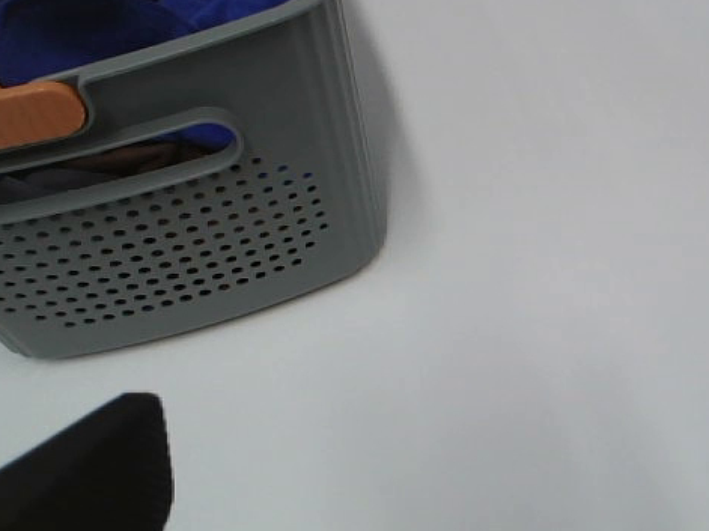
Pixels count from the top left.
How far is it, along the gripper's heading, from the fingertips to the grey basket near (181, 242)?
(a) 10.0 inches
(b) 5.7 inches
(a) 10.0 inches
